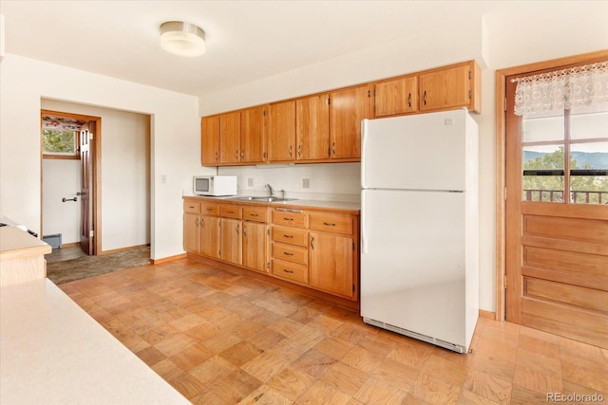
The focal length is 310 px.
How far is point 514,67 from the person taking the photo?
2.50 metres

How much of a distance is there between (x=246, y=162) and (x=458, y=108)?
2.57 metres

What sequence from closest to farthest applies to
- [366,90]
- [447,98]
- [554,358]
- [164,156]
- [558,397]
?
[558,397], [554,358], [447,98], [366,90], [164,156]

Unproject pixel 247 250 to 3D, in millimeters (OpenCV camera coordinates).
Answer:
(-669, 573, 3725)

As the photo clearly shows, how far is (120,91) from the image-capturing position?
3877mm

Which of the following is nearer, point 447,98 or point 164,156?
point 447,98

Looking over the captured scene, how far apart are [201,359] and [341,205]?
72.8 inches

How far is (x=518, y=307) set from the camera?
256 centimetres

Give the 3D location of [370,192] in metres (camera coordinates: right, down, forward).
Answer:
(0.52, -0.08, 2.47)

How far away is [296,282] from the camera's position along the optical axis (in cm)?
325

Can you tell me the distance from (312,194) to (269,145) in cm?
79

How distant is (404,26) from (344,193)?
169cm

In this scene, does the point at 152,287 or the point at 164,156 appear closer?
the point at 152,287

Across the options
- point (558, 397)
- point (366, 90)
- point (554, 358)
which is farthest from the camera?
point (366, 90)

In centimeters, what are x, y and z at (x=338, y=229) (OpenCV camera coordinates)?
(32, 24, 289)

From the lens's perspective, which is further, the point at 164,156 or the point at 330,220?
the point at 164,156

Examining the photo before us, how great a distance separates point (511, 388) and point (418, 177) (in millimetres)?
1374

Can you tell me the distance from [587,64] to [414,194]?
1.53m

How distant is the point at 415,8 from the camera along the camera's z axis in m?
2.26

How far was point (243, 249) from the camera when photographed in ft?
12.4

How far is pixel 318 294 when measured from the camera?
3.16m

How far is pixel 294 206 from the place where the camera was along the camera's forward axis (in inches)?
126

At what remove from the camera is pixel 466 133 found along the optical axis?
6.93 feet
